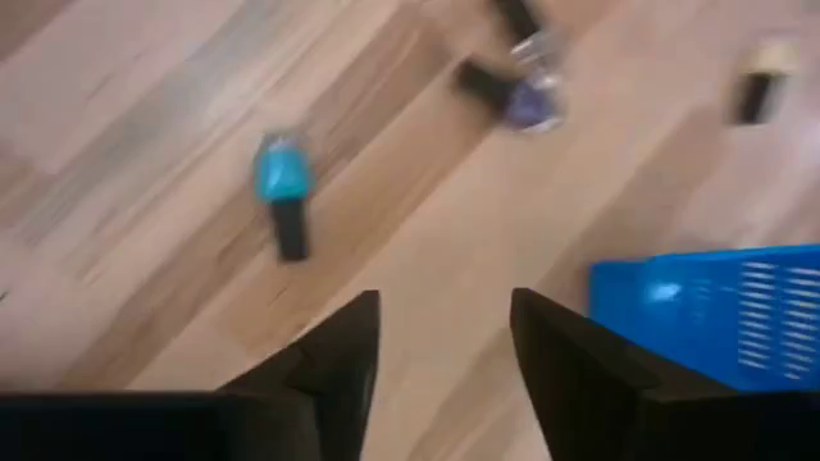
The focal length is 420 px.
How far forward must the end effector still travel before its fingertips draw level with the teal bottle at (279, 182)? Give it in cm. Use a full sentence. In the gripper's forward direction, the gap from the tips to the teal bottle at (279, 182) measures 9.9 cm.
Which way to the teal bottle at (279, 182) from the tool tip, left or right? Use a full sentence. With the gripper as reference, the teal bottle at (279, 182) sits to the left.
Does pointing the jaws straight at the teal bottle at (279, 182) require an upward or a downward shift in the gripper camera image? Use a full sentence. In the gripper's camera frame, the direction toward the teal bottle at (279, 182) is up.
